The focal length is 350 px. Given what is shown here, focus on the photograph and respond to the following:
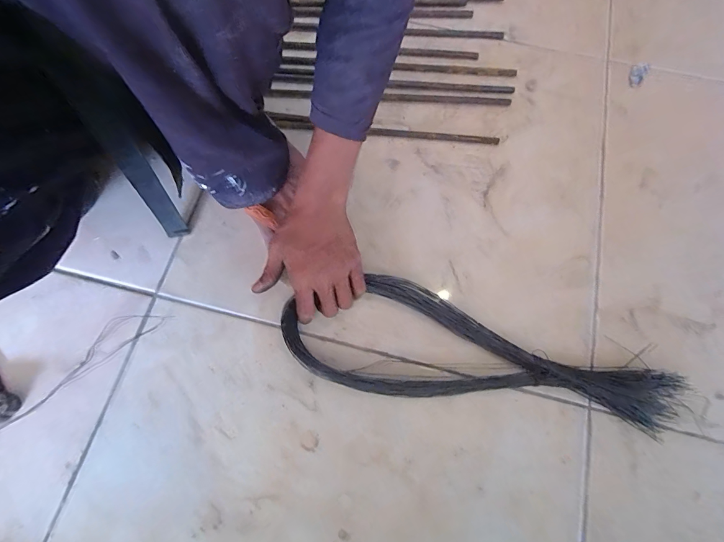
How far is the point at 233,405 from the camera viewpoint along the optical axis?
0.371 metres

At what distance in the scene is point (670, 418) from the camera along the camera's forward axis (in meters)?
0.353

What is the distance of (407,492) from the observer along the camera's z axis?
0.348 metres

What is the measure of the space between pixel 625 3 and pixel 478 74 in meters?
0.276

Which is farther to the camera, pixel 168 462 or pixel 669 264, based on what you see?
pixel 669 264

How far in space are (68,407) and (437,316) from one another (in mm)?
400

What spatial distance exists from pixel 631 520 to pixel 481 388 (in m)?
0.182

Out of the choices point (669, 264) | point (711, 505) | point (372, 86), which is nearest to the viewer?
point (372, 86)

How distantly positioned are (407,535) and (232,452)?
189 millimetres

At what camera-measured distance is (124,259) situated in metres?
0.425

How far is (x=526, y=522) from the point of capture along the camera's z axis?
1.123 ft

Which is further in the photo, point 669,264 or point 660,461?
point 669,264

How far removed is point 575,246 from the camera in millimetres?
436

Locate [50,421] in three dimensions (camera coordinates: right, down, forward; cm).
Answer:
(-31.9, 15.4, 36.0)

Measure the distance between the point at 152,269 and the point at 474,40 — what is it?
55.3cm

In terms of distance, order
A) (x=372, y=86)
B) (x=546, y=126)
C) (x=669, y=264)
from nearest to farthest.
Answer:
(x=372, y=86) → (x=669, y=264) → (x=546, y=126)

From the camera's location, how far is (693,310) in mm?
404

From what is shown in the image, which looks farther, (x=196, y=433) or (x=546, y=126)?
(x=546, y=126)

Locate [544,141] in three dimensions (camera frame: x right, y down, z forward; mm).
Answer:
(252, -179, 484)

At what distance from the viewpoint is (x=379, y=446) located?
0.362 m

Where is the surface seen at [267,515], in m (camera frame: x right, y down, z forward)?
(-0.091, 0.234, 0.337)

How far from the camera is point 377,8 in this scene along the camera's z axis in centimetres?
26.6

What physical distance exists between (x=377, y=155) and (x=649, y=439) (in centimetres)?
43.6
